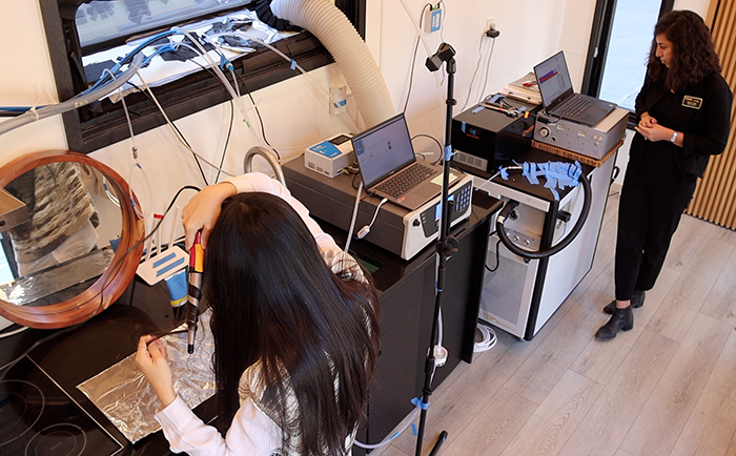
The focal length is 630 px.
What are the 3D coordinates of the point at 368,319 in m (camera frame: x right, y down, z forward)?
(0.00, 0.21, 1.41)

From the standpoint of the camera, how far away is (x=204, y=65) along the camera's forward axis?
1.92 meters

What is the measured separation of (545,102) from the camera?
261 centimetres

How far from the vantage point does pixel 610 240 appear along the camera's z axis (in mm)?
3510

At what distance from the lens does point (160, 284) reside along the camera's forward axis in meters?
1.84

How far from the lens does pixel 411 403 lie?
7.96 feet

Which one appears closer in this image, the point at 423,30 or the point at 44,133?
the point at 44,133

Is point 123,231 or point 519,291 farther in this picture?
point 519,291

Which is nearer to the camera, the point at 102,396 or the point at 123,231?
the point at 102,396

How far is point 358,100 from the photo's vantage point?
7.44 ft

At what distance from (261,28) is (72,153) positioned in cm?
94

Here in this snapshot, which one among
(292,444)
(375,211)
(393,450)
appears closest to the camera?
(292,444)

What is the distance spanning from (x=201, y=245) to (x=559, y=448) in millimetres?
1689

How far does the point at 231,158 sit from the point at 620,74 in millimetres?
3096

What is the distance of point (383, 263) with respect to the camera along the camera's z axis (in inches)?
77.0

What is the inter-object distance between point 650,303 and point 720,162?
1028 millimetres

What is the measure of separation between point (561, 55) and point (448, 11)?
21.1 inches

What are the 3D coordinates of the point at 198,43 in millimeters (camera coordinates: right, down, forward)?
(-508, -552, 1877)

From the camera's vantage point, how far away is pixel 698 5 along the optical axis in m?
3.34

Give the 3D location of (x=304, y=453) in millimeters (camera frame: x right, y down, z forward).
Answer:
(-134, 474, 1318)

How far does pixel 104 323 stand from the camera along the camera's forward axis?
1697 millimetres

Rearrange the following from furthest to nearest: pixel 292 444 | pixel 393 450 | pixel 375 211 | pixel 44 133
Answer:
pixel 393 450
pixel 375 211
pixel 44 133
pixel 292 444

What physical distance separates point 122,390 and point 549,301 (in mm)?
1926
